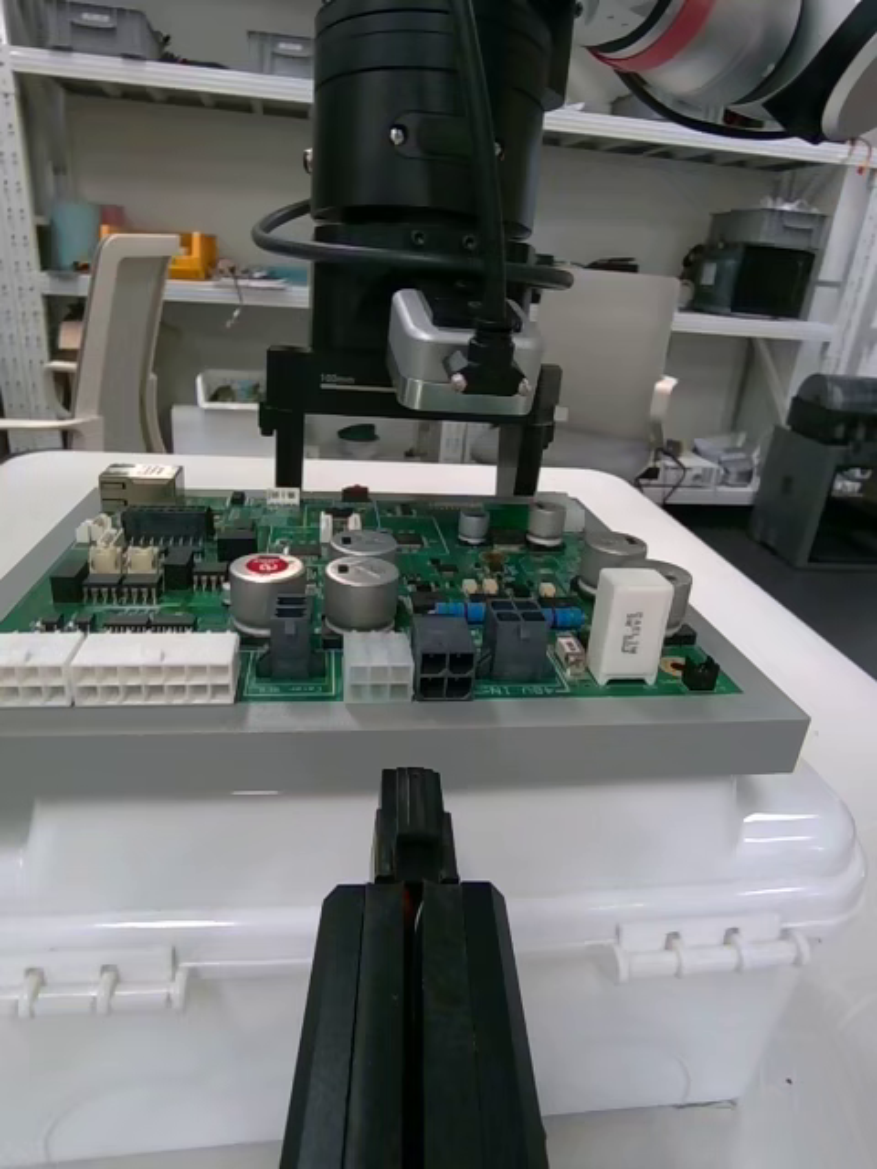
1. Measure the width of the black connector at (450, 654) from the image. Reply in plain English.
In reality, the black connector at (450, 654) is 1.3 cm wide.
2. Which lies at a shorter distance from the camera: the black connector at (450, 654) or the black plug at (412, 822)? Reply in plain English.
In the depth comparison of the black connector at (450, 654) and the black plug at (412, 822), the closer one is the black plug.
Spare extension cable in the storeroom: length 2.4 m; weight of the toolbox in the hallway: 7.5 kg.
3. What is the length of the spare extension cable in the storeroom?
2.4 m
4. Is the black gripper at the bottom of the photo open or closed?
It is closed, holding a small black connector at its tip.
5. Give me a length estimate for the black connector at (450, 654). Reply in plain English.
Tip to tip, the black connector at (450, 654) measures about 1.9 cm.
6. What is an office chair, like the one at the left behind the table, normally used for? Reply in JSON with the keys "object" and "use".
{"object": "office chair", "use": "sitting on, usually at a desk or table"}
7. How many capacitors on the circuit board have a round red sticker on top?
One capacitor has a round red sticker.
